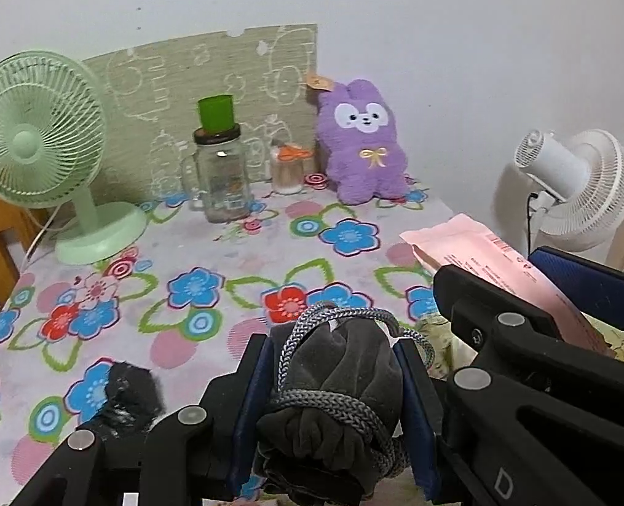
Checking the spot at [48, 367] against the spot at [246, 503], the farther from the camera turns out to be the spot at [48, 367].
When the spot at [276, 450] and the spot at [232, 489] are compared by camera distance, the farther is the spot at [276, 450].
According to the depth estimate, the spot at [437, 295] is 12.5cm from the camera.
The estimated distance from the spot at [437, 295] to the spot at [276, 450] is 7.4cm.
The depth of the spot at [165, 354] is 35.7cm.
